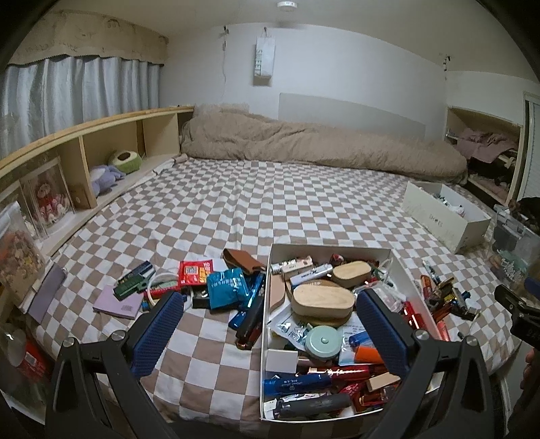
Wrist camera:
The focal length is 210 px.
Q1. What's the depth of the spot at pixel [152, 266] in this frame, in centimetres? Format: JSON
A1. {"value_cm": 37.3}

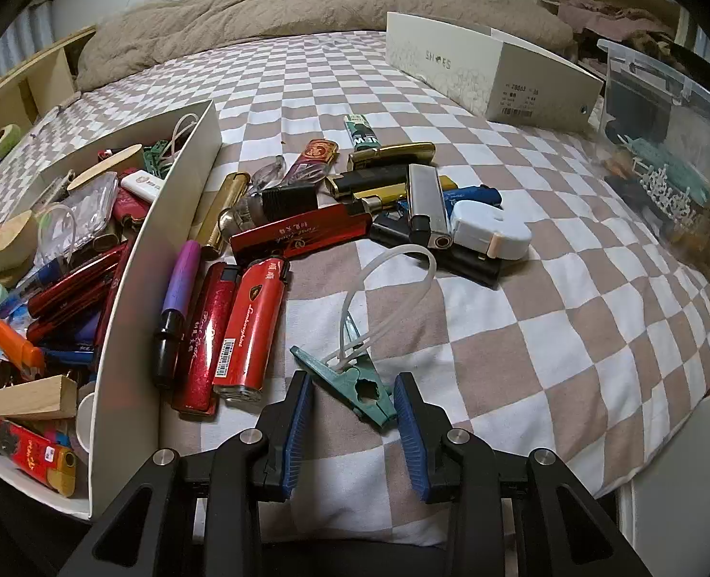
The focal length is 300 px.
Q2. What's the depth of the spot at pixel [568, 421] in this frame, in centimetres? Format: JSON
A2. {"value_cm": 10.1}

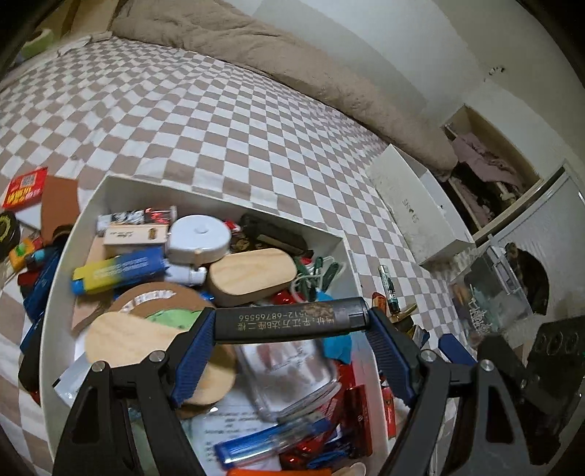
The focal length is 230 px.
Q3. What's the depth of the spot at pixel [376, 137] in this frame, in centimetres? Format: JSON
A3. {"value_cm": 88.9}

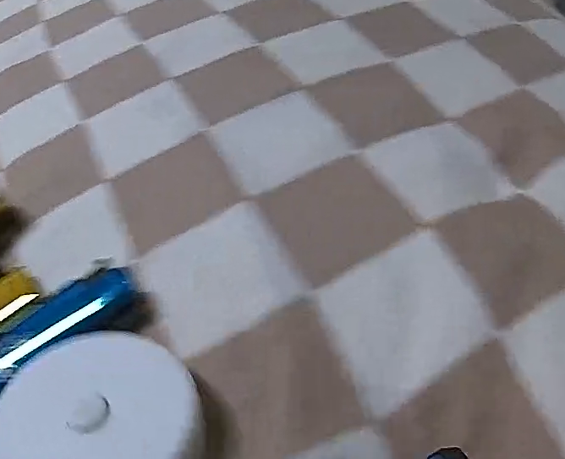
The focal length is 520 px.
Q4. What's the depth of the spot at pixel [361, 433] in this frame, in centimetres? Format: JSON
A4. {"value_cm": 11.1}

